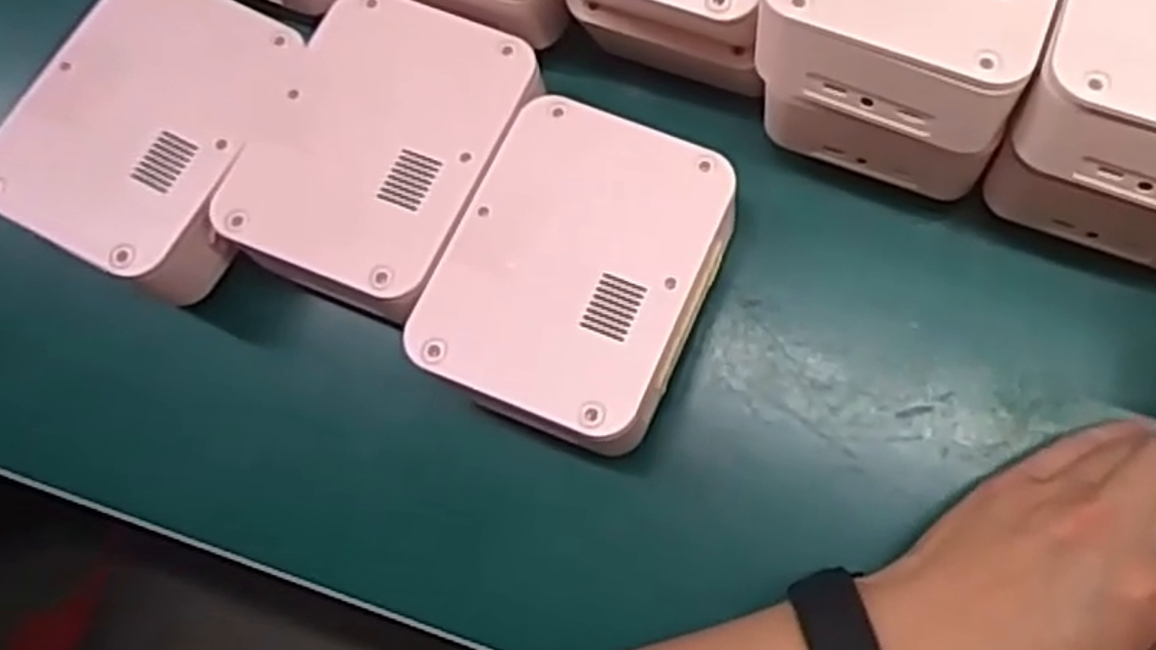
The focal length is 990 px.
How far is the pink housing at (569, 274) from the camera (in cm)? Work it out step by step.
Edge pixels: (640, 124), (510, 418)
Physical size: about 13.7 cm
Apparent size = sqrt((640 - 510)^2 + (418 - 124)^2) = 321 px
Distance from the camera = focal length * physical size / apparent size = 990 * 13.7 / 321 = 42.3 cm
